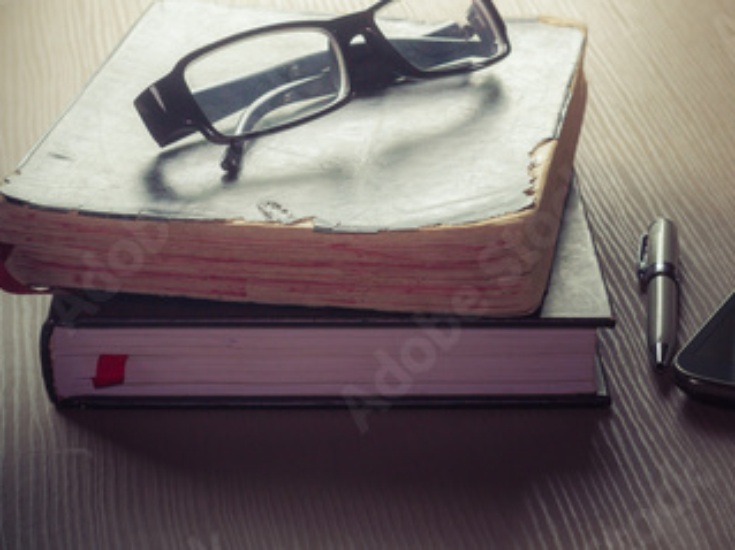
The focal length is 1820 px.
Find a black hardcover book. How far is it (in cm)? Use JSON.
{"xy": [332, 348], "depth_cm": 45.8}
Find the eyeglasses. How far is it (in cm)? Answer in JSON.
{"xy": [321, 63], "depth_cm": 52.9}
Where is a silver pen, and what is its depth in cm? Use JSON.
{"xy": [660, 288], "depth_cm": 49.6}
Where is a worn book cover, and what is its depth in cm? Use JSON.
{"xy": [305, 185], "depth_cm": 46.7}
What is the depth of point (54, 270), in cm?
45.8
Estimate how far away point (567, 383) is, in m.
0.465
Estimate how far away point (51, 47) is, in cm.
65.3
